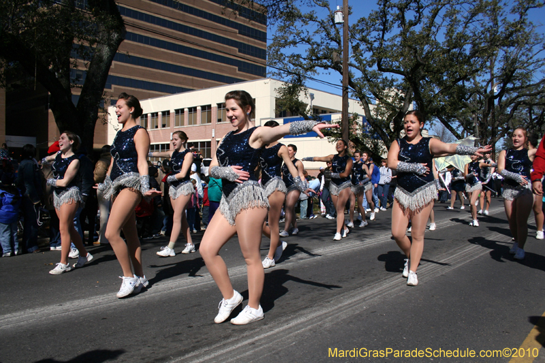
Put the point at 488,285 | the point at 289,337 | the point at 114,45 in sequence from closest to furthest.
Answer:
1. the point at 289,337
2. the point at 488,285
3. the point at 114,45

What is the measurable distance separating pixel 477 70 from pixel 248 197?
2046cm

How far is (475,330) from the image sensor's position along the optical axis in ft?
11.5

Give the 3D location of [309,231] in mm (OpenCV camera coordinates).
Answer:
(918, 1229, 9633)

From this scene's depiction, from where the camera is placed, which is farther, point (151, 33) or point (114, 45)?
point (151, 33)

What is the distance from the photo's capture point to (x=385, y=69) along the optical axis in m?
21.4

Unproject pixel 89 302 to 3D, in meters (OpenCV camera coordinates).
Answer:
(-2.02, 1.34, 4.30)

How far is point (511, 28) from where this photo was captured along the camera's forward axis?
68.9ft

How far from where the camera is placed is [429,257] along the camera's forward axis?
258 inches

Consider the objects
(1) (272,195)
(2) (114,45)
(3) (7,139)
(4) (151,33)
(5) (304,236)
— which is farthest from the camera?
(4) (151,33)

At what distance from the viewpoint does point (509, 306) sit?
13.8ft

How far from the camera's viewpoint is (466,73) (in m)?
19.6

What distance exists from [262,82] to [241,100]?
36.4m

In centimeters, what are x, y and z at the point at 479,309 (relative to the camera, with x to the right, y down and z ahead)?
(216, 134, 407)

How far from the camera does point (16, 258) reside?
6559mm

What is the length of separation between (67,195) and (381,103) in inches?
775

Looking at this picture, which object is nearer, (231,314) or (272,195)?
(231,314)

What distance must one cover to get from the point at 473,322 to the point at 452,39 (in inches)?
771

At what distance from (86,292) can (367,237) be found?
5.94 meters

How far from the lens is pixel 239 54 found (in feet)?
224

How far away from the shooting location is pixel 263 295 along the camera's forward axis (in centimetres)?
443

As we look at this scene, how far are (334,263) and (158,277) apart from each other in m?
2.66
